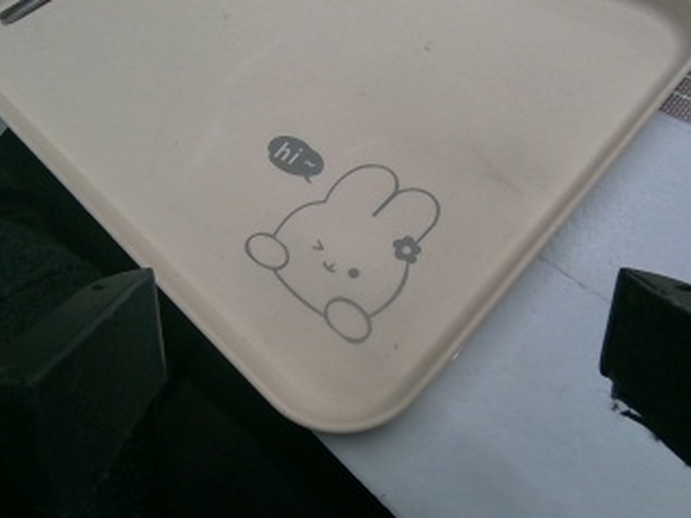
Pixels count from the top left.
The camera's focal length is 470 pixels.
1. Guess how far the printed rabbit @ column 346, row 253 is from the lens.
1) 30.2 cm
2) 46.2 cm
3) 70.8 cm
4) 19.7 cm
4) 19.7 cm
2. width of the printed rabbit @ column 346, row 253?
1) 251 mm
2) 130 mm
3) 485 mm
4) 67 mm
4) 67 mm
